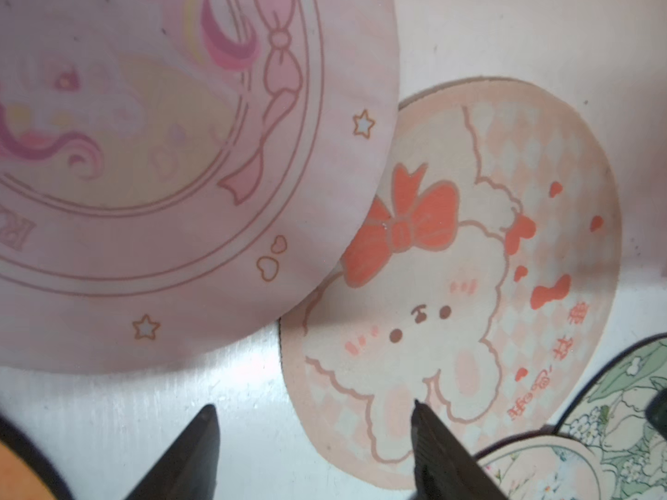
Measured from the camera, the bunny coaster near <467, 312> is 5.7 inches away.
When the spot at <394, 368> and the pink rainbow coaster near <83, 167> are compared by camera distance, the farther is the spot at <394, 368>.
The distance between the camera and the spot at <118, 172> comes out to 3.4 inches.
The spot at <562, 201> lies at roughly 5.9 inches from the camera.
The camera depth at the spot at <605, 383> is 7.6 inches.
The spot at <483, 305> is more remote from the camera than the spot at <298, 386> by 1.0 inches.
The spot at <597, 161> lies at roughly 6.0 inches from the camera.
